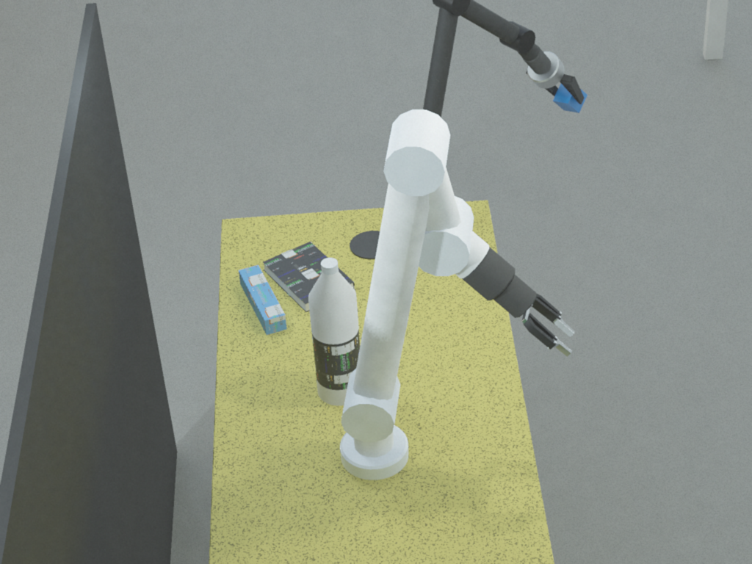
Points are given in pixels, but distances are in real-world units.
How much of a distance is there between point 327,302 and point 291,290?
1.319ft

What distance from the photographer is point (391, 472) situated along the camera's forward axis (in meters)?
2.894

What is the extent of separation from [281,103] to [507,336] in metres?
2.220

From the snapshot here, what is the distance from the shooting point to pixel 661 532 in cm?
370.6

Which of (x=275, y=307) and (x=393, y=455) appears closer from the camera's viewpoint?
(x=393, y=455)

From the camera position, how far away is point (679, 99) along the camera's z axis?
5.116 m

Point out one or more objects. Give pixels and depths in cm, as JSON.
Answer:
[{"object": "coaster", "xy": [365, 244], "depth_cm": 343.5}, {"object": "cube", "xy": [568, 100], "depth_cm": 356.7}]

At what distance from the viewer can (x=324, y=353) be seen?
2.980 metres

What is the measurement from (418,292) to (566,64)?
7.232ft

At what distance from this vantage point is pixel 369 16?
5.629 m

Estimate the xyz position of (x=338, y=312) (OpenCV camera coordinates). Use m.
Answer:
(-0.068, 0.055, 2.913)

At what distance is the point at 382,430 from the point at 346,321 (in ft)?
0.744

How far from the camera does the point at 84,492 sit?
2.682 m

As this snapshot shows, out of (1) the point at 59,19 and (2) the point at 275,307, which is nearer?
(2) the point at 275,307

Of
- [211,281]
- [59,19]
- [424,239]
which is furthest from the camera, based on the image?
[59,19]

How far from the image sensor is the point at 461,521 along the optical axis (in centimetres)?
281.0

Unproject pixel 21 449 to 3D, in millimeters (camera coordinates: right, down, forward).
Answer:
(-491, 233, 2230)

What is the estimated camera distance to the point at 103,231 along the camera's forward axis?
309.2cm
